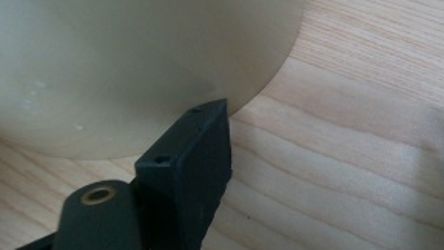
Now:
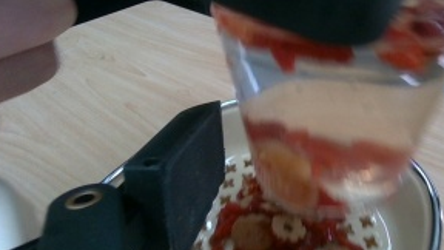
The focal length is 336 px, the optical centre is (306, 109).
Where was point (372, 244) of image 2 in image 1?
out of view
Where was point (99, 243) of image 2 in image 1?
on the gripper
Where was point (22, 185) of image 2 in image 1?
out of view
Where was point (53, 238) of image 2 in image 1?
on the gripper
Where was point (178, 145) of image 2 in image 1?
on the gripper
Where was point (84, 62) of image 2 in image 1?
out of view
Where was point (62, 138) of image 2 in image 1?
out of view
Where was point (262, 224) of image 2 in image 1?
out of view
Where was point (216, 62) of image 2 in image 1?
out of view
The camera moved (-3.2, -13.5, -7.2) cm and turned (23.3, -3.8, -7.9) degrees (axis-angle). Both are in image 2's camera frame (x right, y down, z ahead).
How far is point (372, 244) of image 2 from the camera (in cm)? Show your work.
Match in image 1: out of view, so can't triangulate
Depth by eye: about 15.9 cm
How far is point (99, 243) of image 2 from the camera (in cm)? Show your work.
Match in image 1: it moves with the camera, so can't triangulate
Depth by eye: about 6.5 cm
